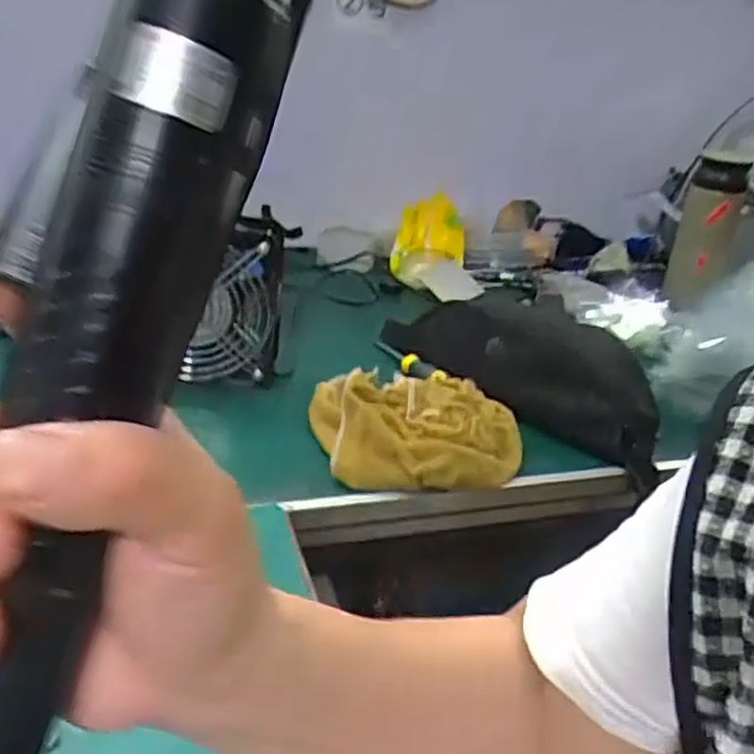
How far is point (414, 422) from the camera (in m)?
0.576
